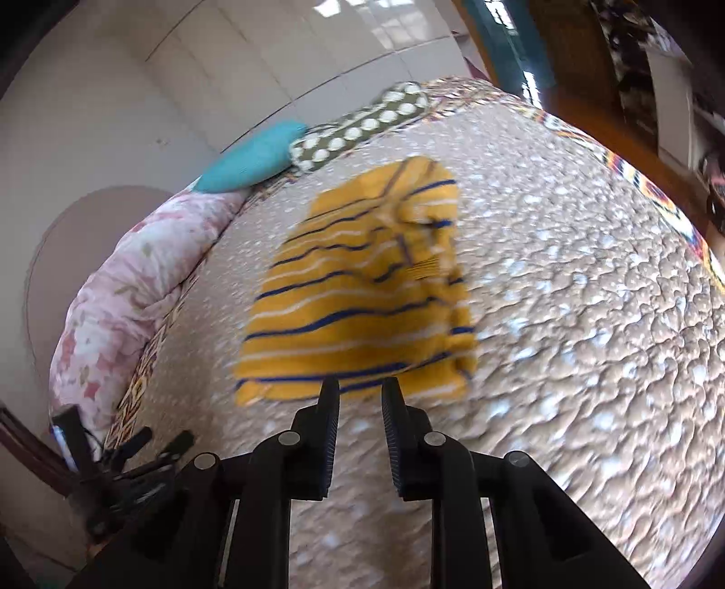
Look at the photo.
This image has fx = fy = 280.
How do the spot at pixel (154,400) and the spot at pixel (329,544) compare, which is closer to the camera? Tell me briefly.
Looks like the spot at pixel (329,544).
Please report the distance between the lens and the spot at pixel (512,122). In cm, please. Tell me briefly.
Roughly 34.3 centimeters.
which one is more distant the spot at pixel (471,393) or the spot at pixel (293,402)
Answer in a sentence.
The spot at pixel (293,402) is further away.
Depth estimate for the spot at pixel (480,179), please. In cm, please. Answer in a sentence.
I'd say 27.3 centimeters.
